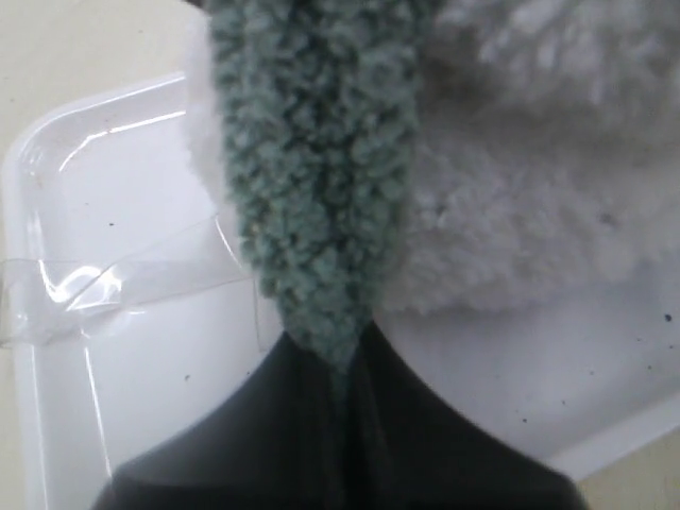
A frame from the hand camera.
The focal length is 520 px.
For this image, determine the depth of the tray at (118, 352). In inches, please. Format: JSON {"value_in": 6.5}
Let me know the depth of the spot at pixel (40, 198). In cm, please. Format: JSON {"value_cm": 19.8}
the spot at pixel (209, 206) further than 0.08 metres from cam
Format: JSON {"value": true}
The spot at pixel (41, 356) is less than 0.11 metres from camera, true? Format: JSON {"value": false}
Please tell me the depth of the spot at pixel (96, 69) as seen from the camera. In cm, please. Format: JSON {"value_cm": 24.0}
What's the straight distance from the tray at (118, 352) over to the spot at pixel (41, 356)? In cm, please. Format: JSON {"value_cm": 2.3}
